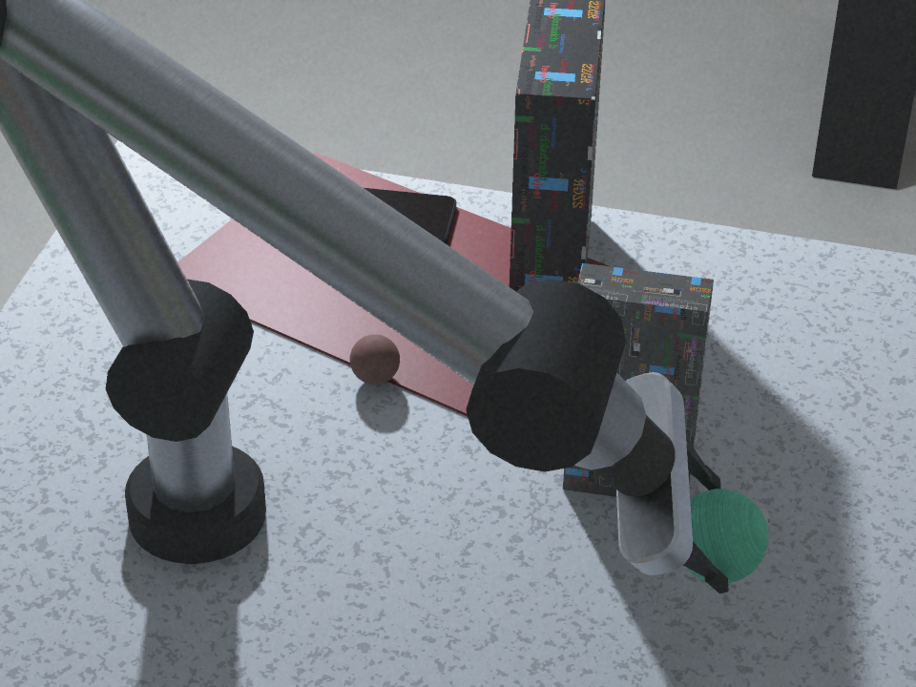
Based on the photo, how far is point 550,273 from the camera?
155.9 cm

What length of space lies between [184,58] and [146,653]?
6.827 ft

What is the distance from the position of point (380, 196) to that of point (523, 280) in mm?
223

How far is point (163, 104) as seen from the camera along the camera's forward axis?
3.737ft

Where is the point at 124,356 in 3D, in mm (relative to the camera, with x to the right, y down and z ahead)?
(-221, 9, 1297)

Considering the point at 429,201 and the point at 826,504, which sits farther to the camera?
the point at 429,201

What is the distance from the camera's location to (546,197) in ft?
4.963

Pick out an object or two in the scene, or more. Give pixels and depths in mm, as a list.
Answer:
- box [555,140]: 1478 mm

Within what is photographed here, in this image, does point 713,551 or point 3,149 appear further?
point 3,149

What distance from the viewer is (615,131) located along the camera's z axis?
10.278 ft

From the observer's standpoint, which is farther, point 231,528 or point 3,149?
point 3,149

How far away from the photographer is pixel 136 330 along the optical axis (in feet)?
4.247

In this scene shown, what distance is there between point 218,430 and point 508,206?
47.4cm

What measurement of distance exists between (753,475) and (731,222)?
4.932ft

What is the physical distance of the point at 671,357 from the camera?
136.6 centimetres

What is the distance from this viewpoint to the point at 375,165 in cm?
305.3

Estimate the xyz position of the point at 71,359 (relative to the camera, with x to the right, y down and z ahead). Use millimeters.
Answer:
(-312, 13, 1578)

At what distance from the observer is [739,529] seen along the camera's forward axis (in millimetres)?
1289
